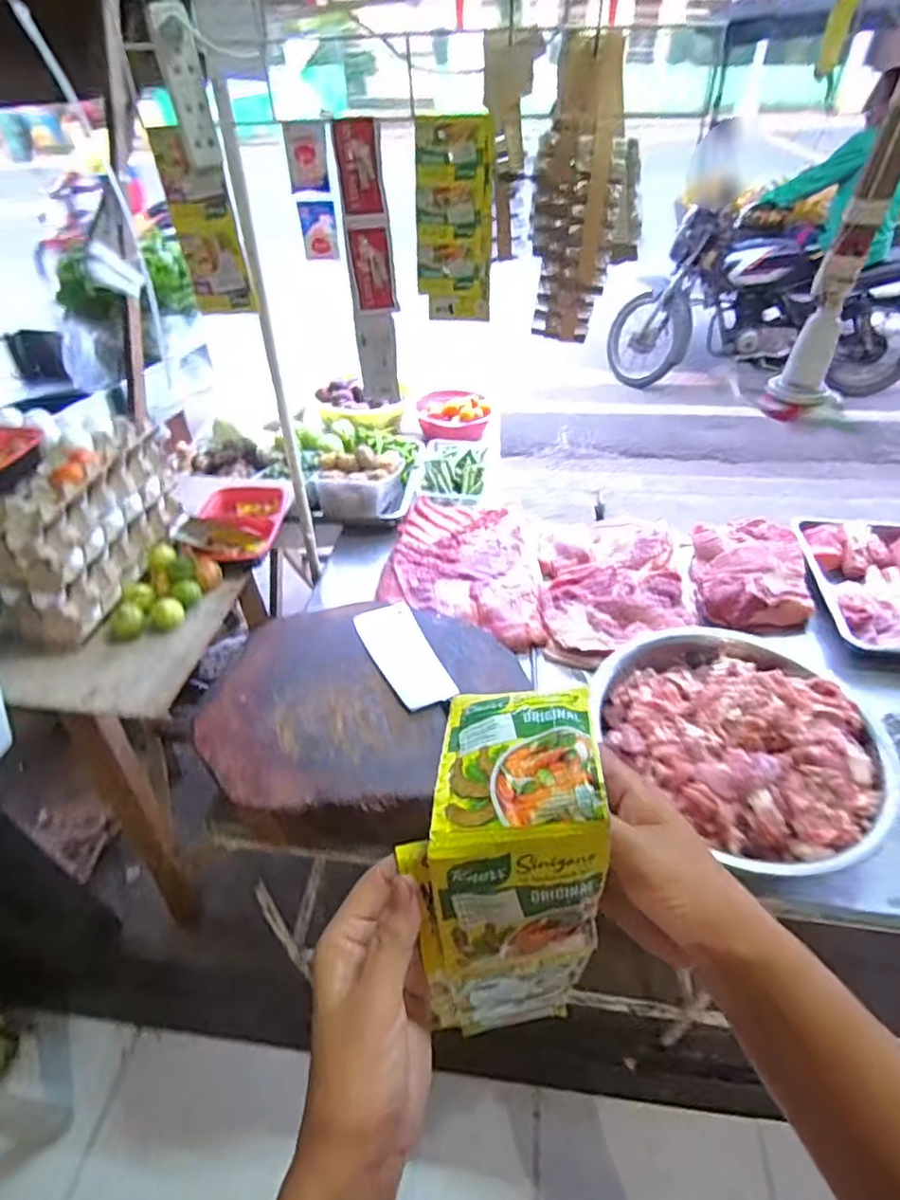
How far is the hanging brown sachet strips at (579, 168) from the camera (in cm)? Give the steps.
Edge pixels: (581, 29), (581, 344)
Physical span ~ 40.6 cm
Apparent span = 344 - 29 = 315 px
Focal length ~ 600 px
Depth = focal length * physical span / apparent span = 600 * 40.6 / 315 = 77.3 cm
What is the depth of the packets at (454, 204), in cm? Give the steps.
Edge pixels: (454, 115), (457, 320)
Physical span ~ 26.7 cm
Apparent span = sqrt((457 - 454)**2 + (320 - 115)**2) = 205 px
Depth = focal length * physical span / apparent span = 600 * 26.7 / 205 = 78.1 cm
